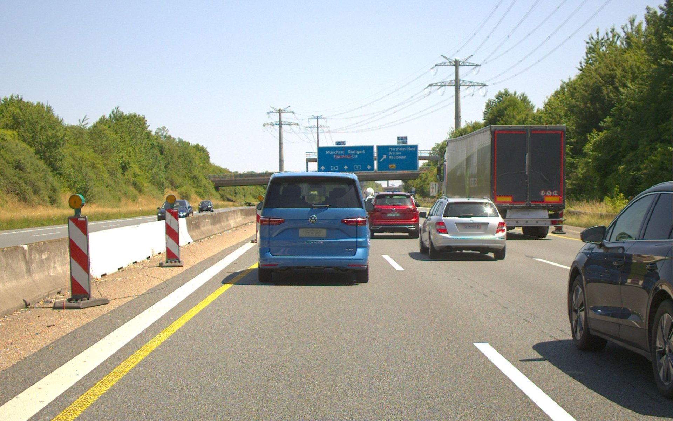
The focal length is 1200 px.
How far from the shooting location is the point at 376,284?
2002cm

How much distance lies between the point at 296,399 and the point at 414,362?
6.81ft

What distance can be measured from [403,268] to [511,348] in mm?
12696

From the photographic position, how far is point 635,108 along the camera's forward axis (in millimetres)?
69020

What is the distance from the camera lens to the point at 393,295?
704 inches

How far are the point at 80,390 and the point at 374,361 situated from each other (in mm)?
2915

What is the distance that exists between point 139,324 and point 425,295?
5.49 m

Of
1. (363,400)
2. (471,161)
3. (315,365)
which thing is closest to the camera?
(363,400)

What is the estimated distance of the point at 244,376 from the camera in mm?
9897

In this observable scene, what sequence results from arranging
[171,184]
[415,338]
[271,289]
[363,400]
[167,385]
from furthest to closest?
[171,184] → [271,289] → [415,338] → [167,385] → [363,400]

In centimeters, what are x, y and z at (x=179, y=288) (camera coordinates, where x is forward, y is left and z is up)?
(1881, 243, -128)

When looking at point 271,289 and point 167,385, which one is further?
point 271,289

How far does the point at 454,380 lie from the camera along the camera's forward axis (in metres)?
9.97

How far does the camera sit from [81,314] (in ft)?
49.2

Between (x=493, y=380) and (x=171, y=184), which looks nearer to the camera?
(x=493, y=380)

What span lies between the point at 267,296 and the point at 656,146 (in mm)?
51586

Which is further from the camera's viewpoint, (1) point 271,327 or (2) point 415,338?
(1) point 271,327

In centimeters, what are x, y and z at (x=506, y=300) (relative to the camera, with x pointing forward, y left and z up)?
(1734, -248, -134)

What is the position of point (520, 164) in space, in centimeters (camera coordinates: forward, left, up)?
(4040, -626, 141)

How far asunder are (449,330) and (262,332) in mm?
2123

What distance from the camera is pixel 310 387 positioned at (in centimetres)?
933

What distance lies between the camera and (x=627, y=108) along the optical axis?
7559cm

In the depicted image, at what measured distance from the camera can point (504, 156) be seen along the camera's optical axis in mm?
40212
